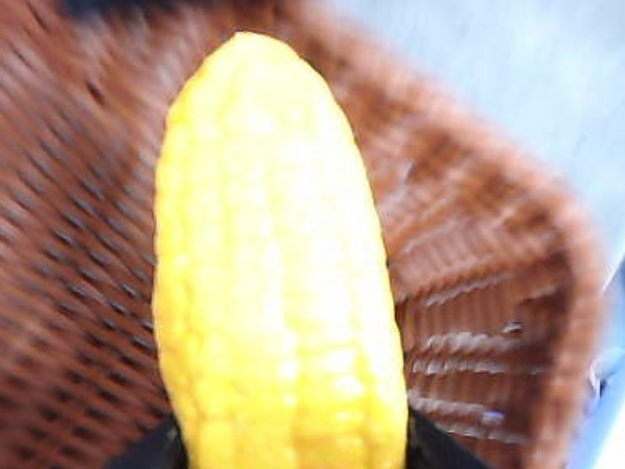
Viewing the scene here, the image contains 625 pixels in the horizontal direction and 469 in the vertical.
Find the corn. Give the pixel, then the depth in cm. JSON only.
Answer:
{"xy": [275, 379], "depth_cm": 9.9}

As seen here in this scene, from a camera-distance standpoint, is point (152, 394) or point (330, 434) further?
point (152, 394)

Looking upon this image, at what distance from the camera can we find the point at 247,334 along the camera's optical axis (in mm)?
101

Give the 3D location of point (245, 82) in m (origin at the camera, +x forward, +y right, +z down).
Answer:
(0.115, -0.010, -0.023)

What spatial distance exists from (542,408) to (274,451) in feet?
0.451

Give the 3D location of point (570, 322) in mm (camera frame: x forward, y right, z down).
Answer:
(220, 75, 26)

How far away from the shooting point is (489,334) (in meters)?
0.242

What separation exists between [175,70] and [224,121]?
0.138 metres

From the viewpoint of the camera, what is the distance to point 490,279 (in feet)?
0.802

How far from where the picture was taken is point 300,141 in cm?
11.2

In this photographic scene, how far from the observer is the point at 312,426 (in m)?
0.099

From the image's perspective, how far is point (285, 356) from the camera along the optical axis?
0.100 m

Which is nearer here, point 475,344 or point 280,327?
point 280,327

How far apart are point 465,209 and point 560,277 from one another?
0.036 m

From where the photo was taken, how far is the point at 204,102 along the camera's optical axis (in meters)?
0.115

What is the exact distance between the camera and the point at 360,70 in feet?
0.739

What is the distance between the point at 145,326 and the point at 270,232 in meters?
0.135

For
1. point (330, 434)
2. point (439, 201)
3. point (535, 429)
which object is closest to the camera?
point (330, 434)
